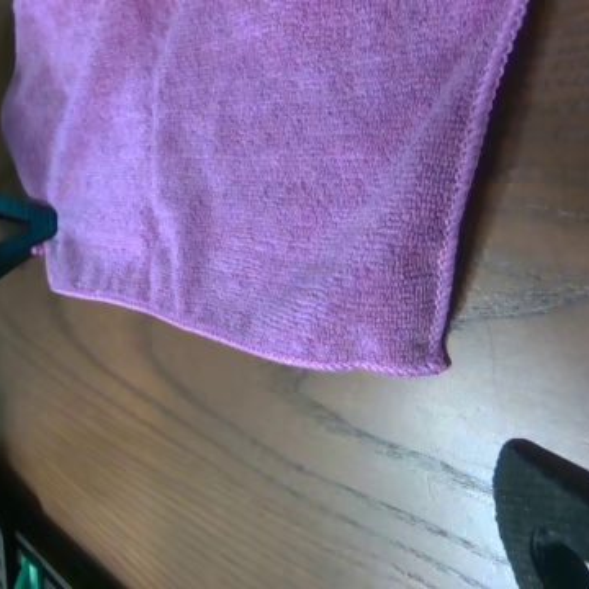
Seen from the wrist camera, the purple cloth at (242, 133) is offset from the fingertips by 0.2 inches right.
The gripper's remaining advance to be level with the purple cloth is 5.4 inches.
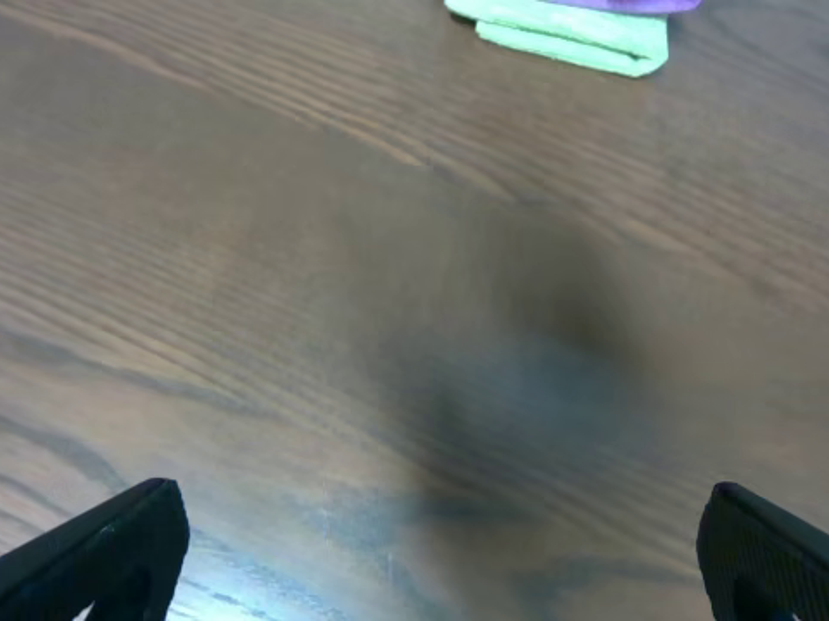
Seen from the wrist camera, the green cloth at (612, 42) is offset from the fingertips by 4.9 inches right.
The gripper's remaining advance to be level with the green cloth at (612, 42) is 14.6 inches.
